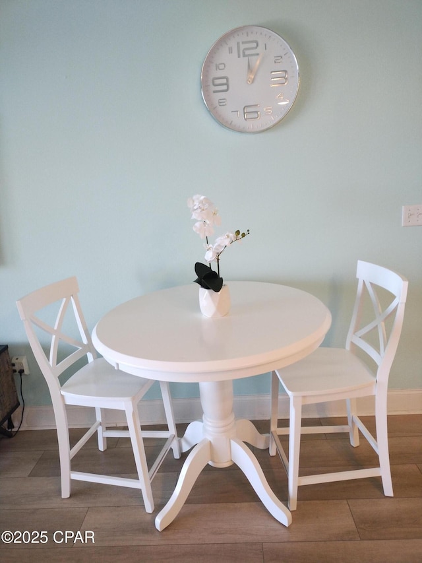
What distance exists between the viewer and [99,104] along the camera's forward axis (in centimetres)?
191

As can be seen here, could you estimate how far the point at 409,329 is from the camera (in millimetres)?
2074

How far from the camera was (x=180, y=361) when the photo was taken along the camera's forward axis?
1.18m

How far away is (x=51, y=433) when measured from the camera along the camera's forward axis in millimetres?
2207

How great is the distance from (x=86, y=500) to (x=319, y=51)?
227cm

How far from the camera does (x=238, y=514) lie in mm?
1570

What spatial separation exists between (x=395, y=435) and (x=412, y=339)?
0.50 metres

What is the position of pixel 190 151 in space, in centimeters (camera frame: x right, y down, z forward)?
(-10, -64, 193)

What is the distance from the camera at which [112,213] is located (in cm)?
201

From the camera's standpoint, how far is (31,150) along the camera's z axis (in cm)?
197

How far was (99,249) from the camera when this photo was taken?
206cm

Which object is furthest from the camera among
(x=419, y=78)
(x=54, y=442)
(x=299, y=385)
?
(x=54, y=442)

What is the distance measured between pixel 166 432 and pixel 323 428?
0.75 m

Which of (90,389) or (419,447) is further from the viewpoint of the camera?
(419,447)

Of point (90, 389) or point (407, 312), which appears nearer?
point (90, 389)

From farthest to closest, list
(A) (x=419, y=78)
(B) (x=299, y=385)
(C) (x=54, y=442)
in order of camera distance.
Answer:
(C) (x=54, y=442), (A) (x=419, y=78), (B) (x=299, y=385)

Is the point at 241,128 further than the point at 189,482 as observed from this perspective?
Yes

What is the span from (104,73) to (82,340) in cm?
135

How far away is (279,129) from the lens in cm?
189

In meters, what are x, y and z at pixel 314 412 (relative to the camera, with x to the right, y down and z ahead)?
(0.58, 0.73, 2.19)

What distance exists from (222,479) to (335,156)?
161 cm

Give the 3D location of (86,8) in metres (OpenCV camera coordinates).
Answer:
(-0.58, -1.27, 1.82)

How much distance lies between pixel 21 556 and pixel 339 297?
178 cm
